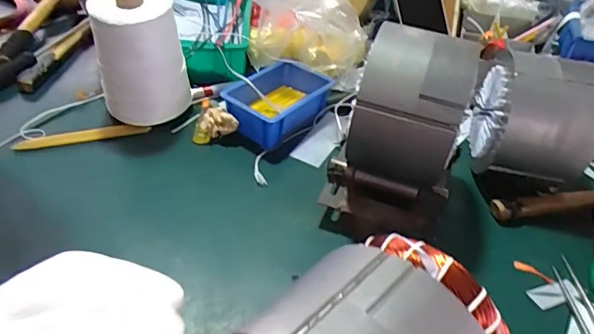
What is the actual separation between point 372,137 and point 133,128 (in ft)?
1.11

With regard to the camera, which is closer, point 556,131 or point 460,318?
point 460,318

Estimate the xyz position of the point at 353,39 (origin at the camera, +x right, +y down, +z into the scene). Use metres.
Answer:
(0.080, -0.181, 0.655)

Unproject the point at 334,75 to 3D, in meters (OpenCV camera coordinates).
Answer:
(0.060, -0.148, 0.745)

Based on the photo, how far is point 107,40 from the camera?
55.1 centimetres

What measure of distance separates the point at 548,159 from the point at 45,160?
610mm

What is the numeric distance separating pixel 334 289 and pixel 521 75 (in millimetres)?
389

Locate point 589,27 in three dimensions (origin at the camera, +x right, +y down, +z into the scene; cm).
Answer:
(52.9, -25.3, 83.4)

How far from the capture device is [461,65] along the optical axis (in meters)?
0.45

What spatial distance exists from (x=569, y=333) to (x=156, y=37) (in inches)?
21.80

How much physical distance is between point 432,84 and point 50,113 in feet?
1.68

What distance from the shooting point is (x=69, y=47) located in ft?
2.45

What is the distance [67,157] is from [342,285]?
0.45 meters

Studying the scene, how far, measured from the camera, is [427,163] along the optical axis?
1.594 feet

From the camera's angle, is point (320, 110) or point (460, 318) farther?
point (320, 110)

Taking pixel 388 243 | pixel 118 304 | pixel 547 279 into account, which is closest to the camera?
pixel 118 304

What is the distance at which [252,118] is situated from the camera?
612 mm

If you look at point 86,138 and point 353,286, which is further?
point 86,138

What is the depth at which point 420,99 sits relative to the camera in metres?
0.44

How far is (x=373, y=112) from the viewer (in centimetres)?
45.5

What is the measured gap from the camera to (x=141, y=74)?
1.935ft

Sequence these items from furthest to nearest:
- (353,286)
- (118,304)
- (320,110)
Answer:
(320,110), (353,286), (118,304)

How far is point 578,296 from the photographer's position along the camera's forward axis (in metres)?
0.49
